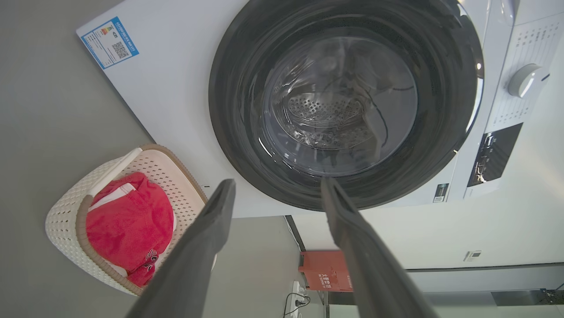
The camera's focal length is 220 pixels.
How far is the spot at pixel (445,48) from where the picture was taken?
33 cm
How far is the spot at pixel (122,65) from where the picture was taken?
45 cm
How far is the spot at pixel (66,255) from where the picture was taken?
35 cm
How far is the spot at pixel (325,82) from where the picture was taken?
45 cm
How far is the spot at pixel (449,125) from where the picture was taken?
41 cm
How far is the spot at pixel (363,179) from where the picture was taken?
52 cm
